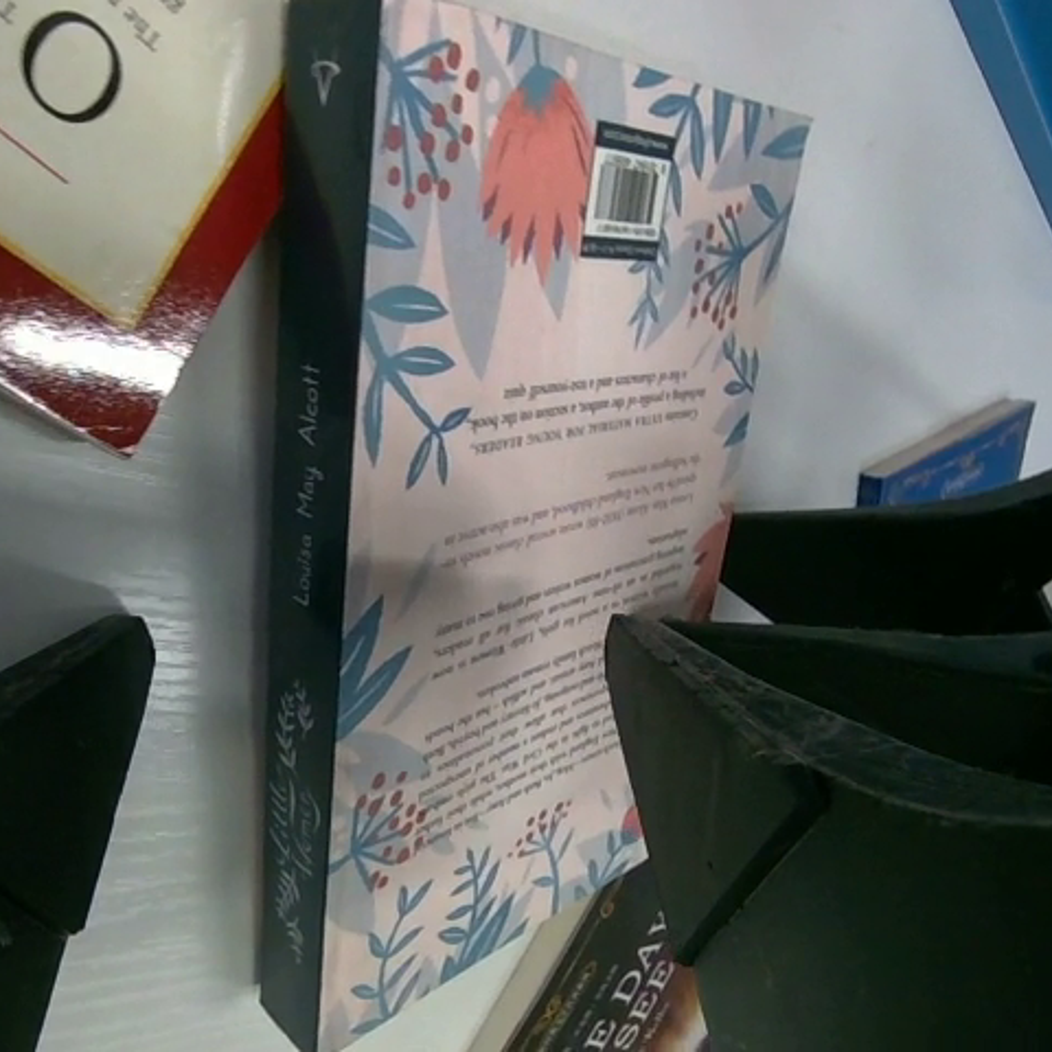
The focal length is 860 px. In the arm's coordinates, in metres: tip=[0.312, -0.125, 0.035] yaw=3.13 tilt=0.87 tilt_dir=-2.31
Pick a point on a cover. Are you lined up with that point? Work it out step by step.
Cover: at (535, 224)
Going straight down, the gripper lands at: (373, 631)
Gap right in the image ≈ 0.030 m
Gap up in the image ≈ 0.068 m
Image right, in the arm's axes = (cos(yaw), sin(yaw)) = (cos(3.13), sin(3.13)) = (-1.000, 0.012)
Image up, in the arm's axes = (-sin(yaw), cos(yaw)) = (-0.012, -1.000)
Move = gap right × image right + gap up × image up = 0.030 × (-1.000, 0.012) + 0.068 × (-0.012, -1.000) = (-0.031, -0.068) m
New position = tip + move = (0.312, -0.125) + (-0.031, -0.068) = (0.281, -0.193) m
Distance to move = √((-0.031)² + (-0.068)²) = 0.075 m
Lined up (within 0.02 m)? 0.075 ≥ 0.02, so no
